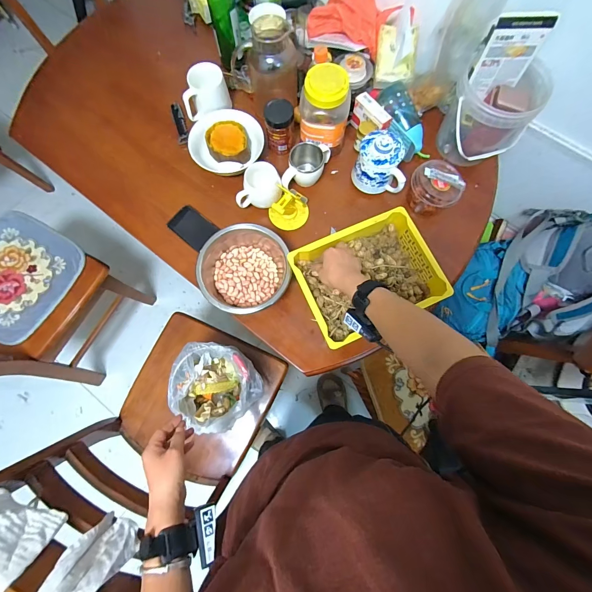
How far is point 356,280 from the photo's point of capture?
527mm

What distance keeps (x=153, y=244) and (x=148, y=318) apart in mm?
848

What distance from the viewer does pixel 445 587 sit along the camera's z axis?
17.2 centimetres

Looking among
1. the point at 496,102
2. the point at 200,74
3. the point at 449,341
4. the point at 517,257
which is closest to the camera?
the point at 449,341

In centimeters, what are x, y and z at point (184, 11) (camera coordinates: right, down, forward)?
(-32.4, -82.4, 84.8)

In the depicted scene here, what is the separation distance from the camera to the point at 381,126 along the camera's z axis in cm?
70.9

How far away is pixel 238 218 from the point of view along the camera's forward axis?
0.728 meters

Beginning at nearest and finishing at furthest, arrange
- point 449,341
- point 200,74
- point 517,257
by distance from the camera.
point 449,341 → point 200,74 → point 517,257

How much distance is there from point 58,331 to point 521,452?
48.68 inches

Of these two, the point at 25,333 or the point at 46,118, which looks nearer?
the point at 46,118

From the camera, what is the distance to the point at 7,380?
1.300m

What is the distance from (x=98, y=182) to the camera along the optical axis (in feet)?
2.338

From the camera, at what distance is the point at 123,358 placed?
55.61 inches

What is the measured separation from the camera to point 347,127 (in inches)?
31.49

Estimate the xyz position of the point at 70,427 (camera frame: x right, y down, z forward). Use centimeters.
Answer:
(-103.8, 60.3, 134.9)

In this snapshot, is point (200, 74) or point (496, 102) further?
point (200, 74)

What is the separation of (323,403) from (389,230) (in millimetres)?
919

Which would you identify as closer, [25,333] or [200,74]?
[200,74]

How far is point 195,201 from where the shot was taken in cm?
74.1

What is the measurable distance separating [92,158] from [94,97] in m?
0.213

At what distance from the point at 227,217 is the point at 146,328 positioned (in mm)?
969

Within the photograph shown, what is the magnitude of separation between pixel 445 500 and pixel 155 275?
146.7 cm

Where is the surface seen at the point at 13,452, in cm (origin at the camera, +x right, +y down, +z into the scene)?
(-124.7, 69.1, 129.5)
